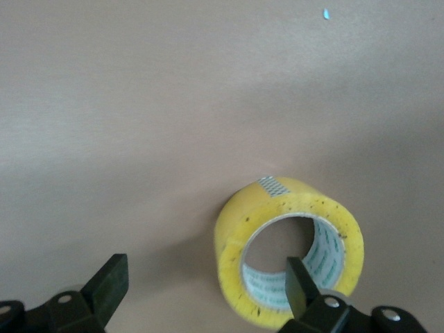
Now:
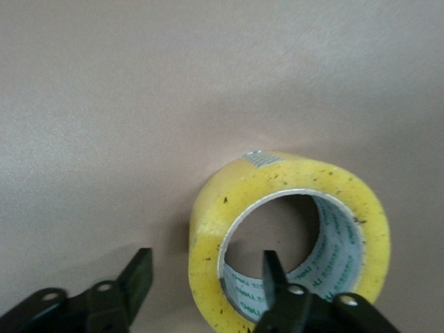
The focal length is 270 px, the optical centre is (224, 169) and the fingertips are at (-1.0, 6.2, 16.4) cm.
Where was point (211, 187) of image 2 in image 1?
[234, 206]
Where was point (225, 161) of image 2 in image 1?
[243, 183]
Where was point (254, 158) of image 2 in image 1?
[267, 186]
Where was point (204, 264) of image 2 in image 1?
[229, 263]
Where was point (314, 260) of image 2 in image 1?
[309, 261]
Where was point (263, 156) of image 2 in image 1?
[274, 184]
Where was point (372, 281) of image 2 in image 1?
[350, 279]
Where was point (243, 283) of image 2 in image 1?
[253, 276]
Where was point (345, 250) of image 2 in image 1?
[331, 256]
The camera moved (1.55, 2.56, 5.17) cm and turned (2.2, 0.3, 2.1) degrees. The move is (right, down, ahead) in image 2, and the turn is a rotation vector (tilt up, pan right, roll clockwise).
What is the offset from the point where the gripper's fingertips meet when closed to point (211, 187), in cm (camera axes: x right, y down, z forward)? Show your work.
Same point in image 1: (234, 206)
Lens distortion: small
Without the rotation = (234, 206) rotated by (-2.2, -0.3, -2.1) degrees = (234, 216)
Parallax in y = 216 - 187 = 29 px
Pixels from centre = 216 - 169 = 47 px
Depth = (focal length * move down - pixels from centre * move ahead) / parallax = (270 * 2.56 - 47 * 5.17) / 29 = (691.2 - 242.99) / 29 = 448.21 / 29 = 15.5 cm
Right of the camera = (x - centre x) * depth / focal length = (211 - 224) * 15.5 / 270 = -0.7 cm
Down from the camera = (y - centre y) * depth / focal length = (187 - 169) * 15.5 / 270 = 1.0 cm
From the fingertips = (right, down, depth) - fingertips = (-0.7, 1.0, 15.5) - (-1.0, 6.2, 16.4) = (0.3, -5.2, -0.9) cm
Would the fingertips close on that exact spot? no
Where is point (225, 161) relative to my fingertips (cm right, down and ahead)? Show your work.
Same point in image 1: (243, 183)
Lens distortion: small
Without the rotation = (243, 183) rotated by (-2.2, -0.3, -2.1) degrees = (242, 193)
Parallax in y = 193 - 161 = 32 px
Pixels from centre = 193 - 169 = 24 px
Depth = (focal length * move down - pixels from centre * move ahead) / parallax = (270 * 2.56 - 24 * 5.17) / 32 = (691.2 - 124.08) / 32 = 567.12 / 32 = 17.7 cm
Right of the camera = (x - centre x) * depth / focal length = (225 - 224) * 17.7 / 270 = 0.1 cm
Down from the camera = (y - centre y) * depth / focal length = (161 - 169) * 17.7 / 270 = -0.5 cm
From the fingertips = (right, down, depth) - fingertips = (0.1, -0.5, 17.7) - (-1.0, 6.2, 16.4) = (1.1, -6.7, 1.3) cm
Would the fingertips close on that exact spot? no
